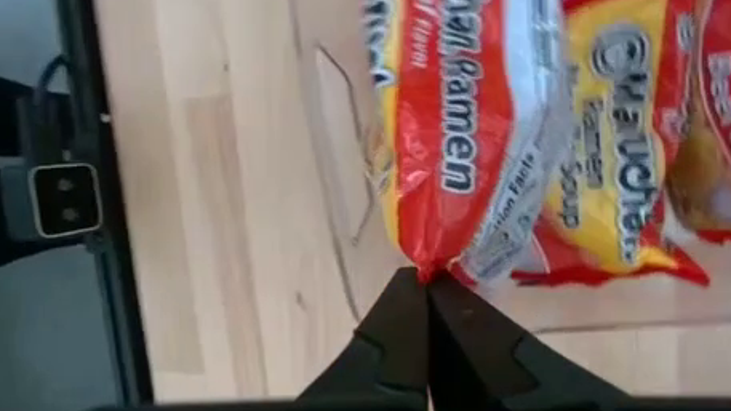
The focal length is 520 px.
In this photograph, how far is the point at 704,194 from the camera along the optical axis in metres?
0.204

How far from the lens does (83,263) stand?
358mm

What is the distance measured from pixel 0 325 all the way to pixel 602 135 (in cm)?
193.6

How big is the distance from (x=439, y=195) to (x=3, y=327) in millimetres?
1946

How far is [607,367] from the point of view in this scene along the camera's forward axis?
264 mm

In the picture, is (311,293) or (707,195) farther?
(311,293)

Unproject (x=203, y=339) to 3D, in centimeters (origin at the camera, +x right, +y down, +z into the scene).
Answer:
(-10.7, 8.9, 34.8)

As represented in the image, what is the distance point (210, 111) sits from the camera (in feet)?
1.058

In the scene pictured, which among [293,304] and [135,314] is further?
[135,314]

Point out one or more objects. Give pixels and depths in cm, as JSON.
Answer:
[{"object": "red packet", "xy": [456, 98], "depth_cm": 10.2}]

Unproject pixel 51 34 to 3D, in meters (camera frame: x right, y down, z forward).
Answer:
(-0.207, -0.113, 0.349)

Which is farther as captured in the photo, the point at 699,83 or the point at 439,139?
the point at 699,83

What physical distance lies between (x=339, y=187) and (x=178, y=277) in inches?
5.21

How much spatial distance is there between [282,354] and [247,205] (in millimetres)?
96

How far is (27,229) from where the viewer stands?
307mm

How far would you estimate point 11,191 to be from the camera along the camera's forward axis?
0.307 m

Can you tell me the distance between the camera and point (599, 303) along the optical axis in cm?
26.2

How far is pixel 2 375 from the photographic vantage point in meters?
1.669
